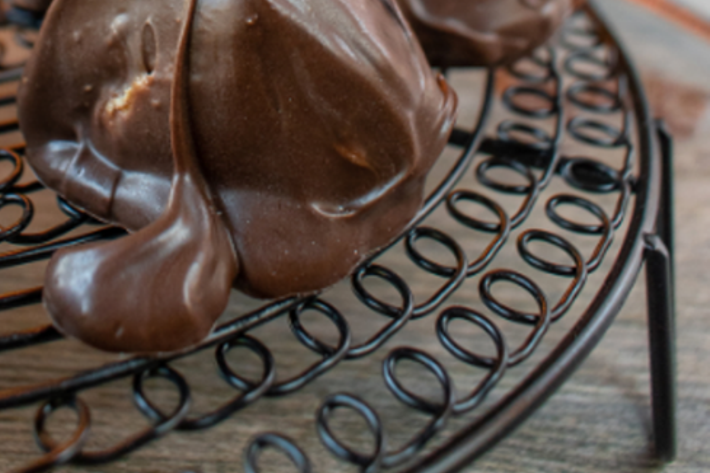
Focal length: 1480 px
1. Camera-to-wire rack leg near (662,315) range? Don't use digits.
fourteen centimetres
2. dist the spot at (159,322) to the chocolate truffle near (223,124)? Don't use digits.
two centimetres
3. Does the spot at (56,294) lie farther from the camera than the spot at (642,166)? (yes/no)
no
4. From the spot at (205,19), how far is the wire rack leg near (662,315)? Don't use digits.
five centimetres
